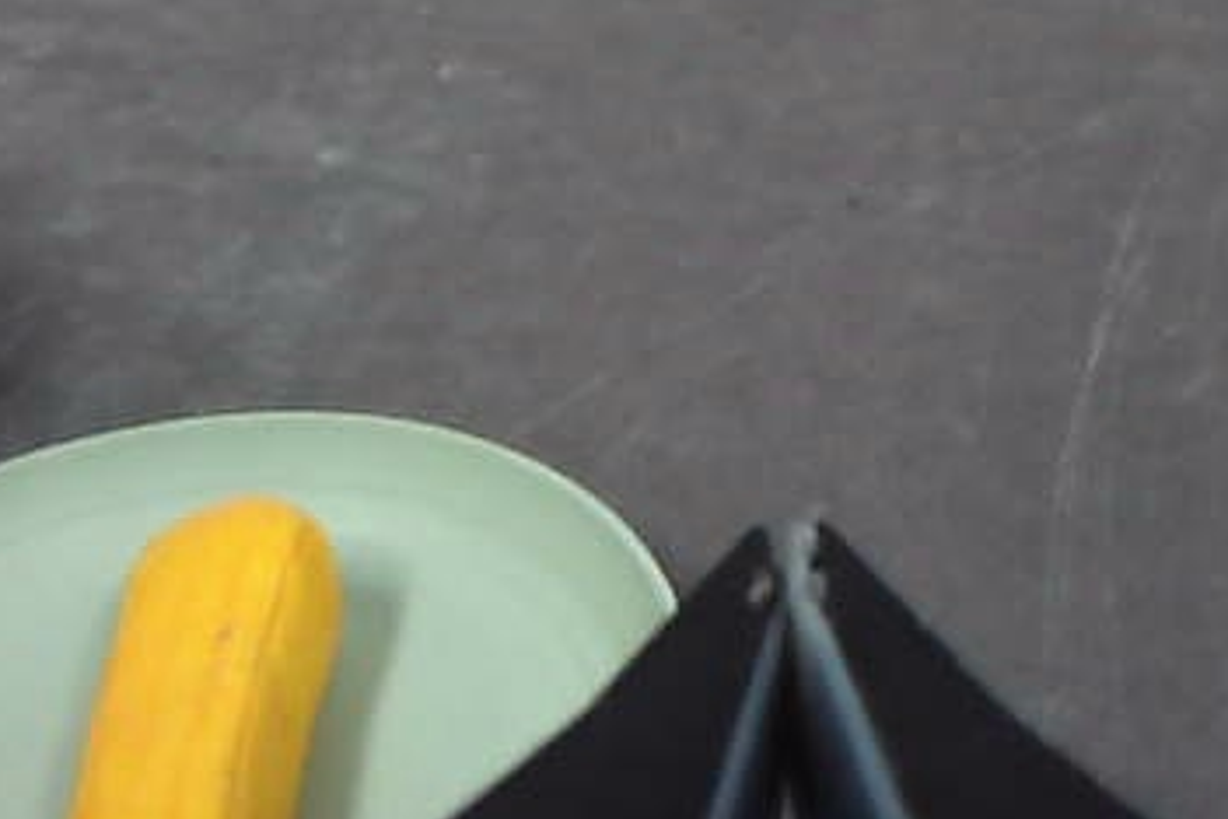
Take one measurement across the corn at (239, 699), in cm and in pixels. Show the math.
Actual size ≈ 4.1 cm
Endpoints: (103, 667), (318, 718)
Apparent size = √((318 - 103)² + (718 - 667)²) = 221 px
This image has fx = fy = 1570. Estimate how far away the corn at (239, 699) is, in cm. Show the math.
Depth = focal length · actual size / apparent size = 1570 · 4.1 / 221 = 29.1 cm
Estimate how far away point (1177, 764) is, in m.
0.325
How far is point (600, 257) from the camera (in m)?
0.505
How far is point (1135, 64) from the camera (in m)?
0.658
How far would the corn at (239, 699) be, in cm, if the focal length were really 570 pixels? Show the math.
Depth = focal length · actual size / apparent size = 570 · 4.1 / 221 = 10.6 cm
